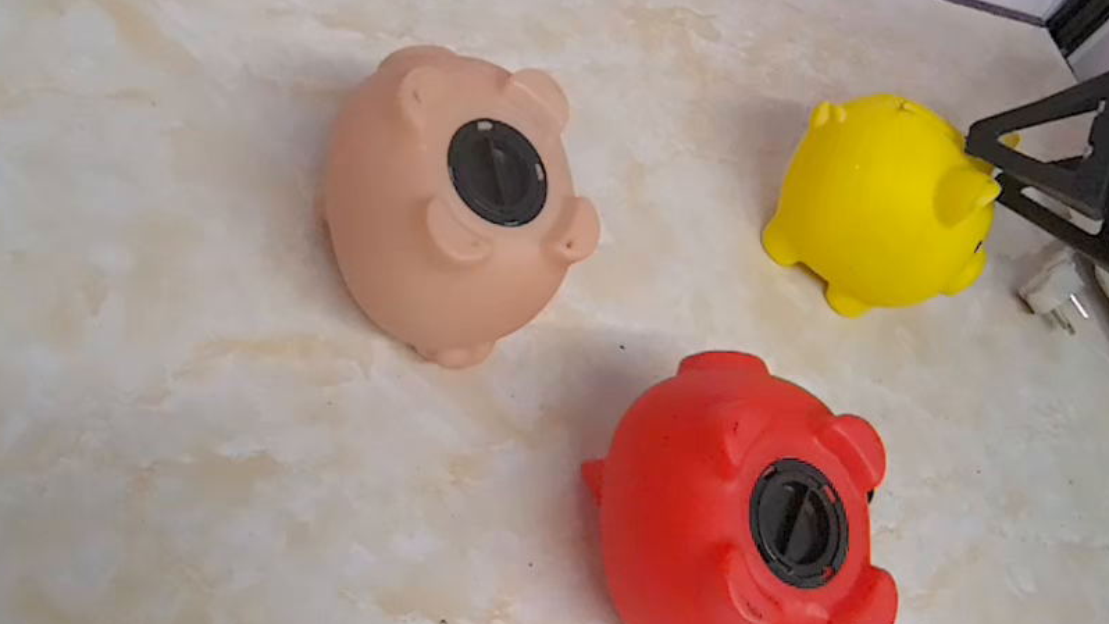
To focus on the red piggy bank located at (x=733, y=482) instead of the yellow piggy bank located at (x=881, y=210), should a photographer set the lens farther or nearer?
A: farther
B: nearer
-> B: nearer
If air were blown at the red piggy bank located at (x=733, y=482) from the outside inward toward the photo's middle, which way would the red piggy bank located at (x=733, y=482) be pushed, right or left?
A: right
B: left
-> B: left
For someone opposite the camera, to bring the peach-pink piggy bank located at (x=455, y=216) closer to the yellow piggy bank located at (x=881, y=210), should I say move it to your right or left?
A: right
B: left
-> B: left
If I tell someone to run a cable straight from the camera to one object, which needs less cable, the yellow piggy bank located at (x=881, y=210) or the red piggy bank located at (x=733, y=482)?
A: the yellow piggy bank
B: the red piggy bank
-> B: the red piggy bank
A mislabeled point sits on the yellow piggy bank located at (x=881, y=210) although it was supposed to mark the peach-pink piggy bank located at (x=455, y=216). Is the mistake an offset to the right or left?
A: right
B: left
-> A: right
